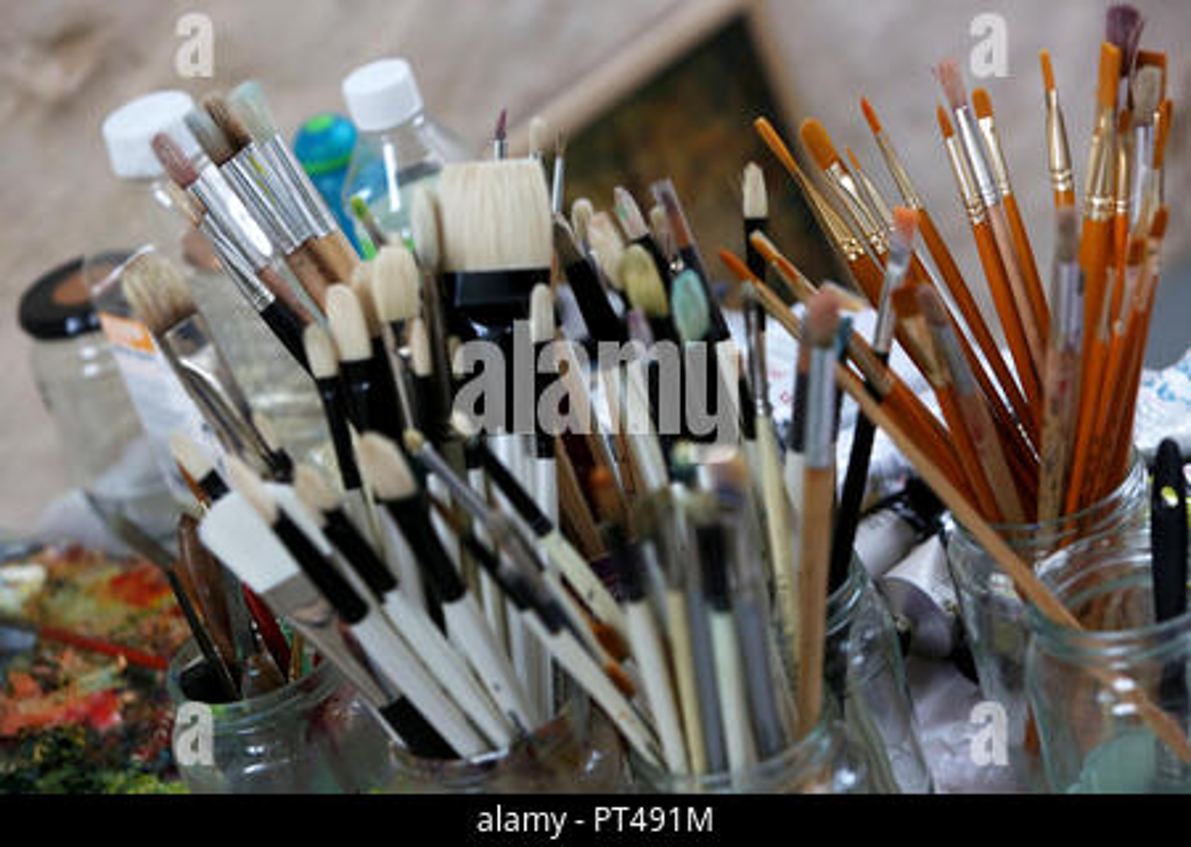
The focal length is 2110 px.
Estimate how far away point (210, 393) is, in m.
0.818
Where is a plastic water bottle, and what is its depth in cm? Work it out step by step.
Location: (390, 146)
Opposite edges: (390, 59), (395, 242)
Apparent size = √((395 − 390)² + (242 − 59)²) = 183 px
Physical size ≈ 10.7 cm
Depth = focal length × physical size / apparent size = 2110 × 10.7 / 183 = 123.4 cm
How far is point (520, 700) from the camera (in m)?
0.803
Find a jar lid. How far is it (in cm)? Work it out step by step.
Location: (64, 300)
Opposite edges: (30, 334), (125, 252)
Apparent size = √((125 − 30)² + (334 − 252)²) = 125 px
Physical size ≈ 7.8 cm
Depth = focal length × physical size / apparent size = 2110 × 7.8 / 125 = 131.7 cm
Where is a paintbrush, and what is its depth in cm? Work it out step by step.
Location: (864, 424)
Opposite edges: (835, 588), (909, 210)
Apparent size = √((909 − 835)² + (588 − 210)²) = 385 px
Physical size ≈ 15.3 cm
Depth = focal length × physical size / apparent size = 2110 × 15.3 / 385 = 83.9 cm
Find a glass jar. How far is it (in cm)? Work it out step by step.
Location: (1007, 607)
Opposite edges: (1009, 760), (1134, 456)
Apparent size = √((1134 − 1009)² + (760 − 456)²) = 329 px
Physical size ≈ 13.3 cm
Depth = focal length × physical size / apparent size = 2110 × 13.3 / 329 = 85.3 cm
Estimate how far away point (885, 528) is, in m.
0.994
